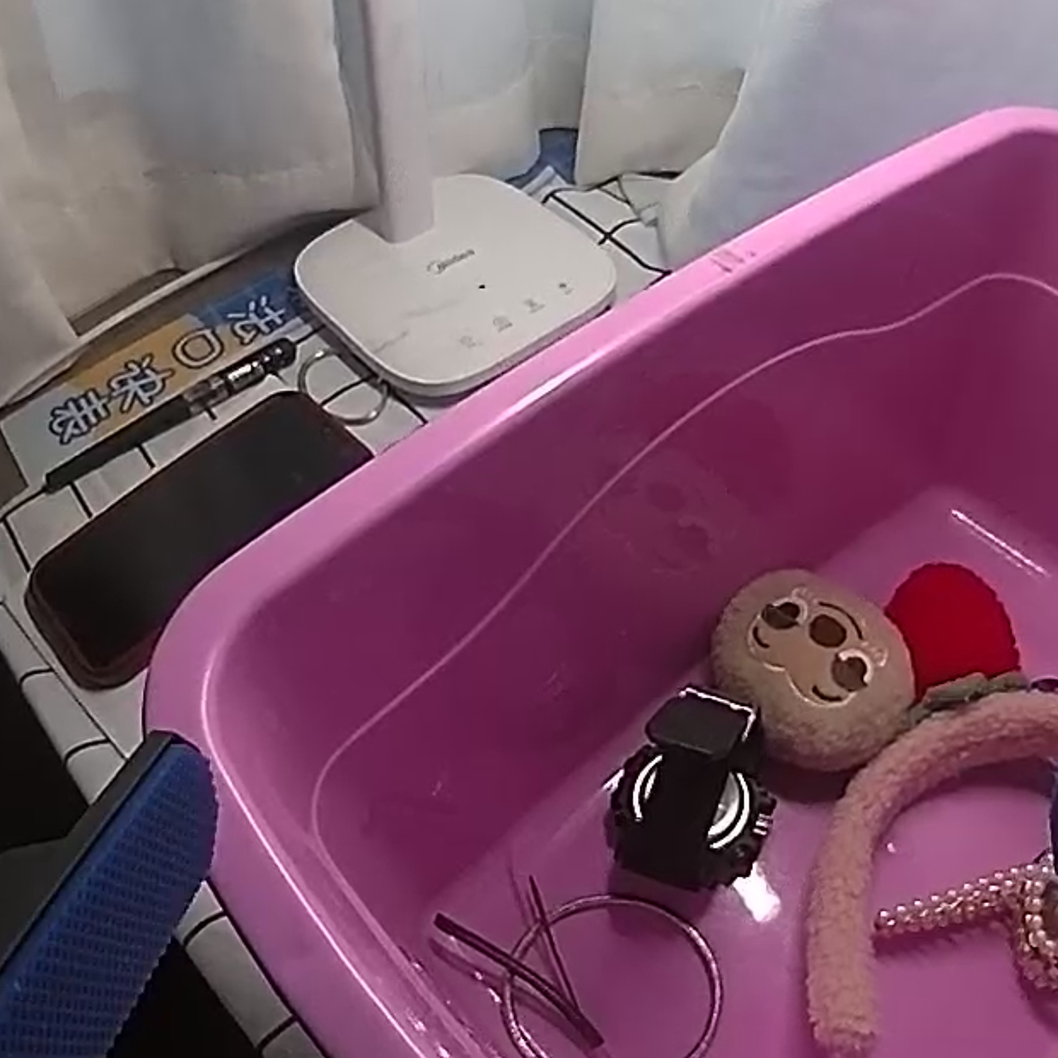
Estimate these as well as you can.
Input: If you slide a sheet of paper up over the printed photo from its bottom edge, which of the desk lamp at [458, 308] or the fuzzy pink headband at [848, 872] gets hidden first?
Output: the fuzzy pink headband
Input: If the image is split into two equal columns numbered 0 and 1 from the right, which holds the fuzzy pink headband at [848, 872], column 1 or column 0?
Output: column 0
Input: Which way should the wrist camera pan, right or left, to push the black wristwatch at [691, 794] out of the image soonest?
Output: left
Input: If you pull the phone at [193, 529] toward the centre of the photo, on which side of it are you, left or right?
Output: right
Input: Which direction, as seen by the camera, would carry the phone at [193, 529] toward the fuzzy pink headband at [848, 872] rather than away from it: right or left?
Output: right
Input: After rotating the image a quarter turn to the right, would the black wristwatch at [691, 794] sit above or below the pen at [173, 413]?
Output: below
